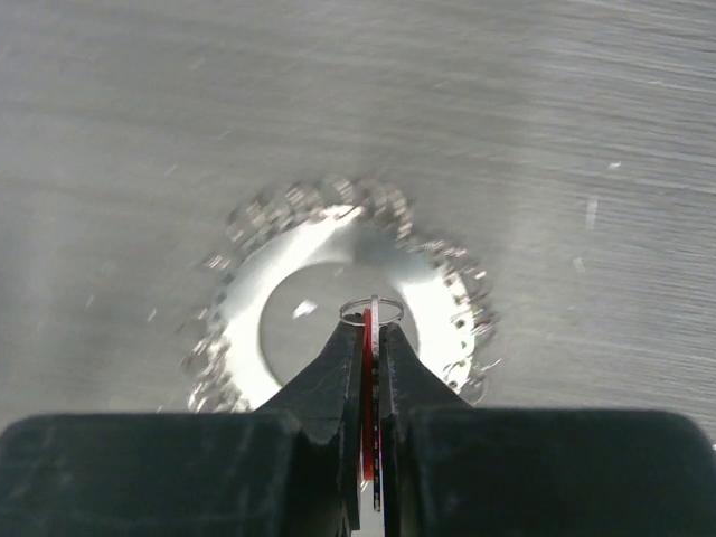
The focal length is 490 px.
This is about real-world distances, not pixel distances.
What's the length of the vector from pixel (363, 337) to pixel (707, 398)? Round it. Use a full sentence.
Measured point to point, pixel (363, 337) and pixel (707, 398) are 23cm apart.

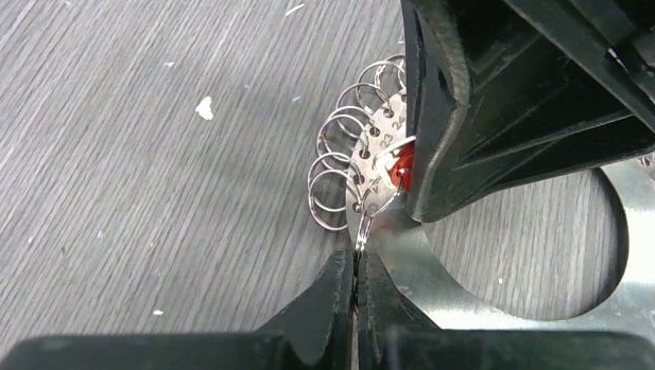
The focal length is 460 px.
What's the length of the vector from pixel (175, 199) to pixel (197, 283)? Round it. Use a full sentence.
Measured point to point, pixel (175, 199) and pixel (197, 283) are 3cm apart.

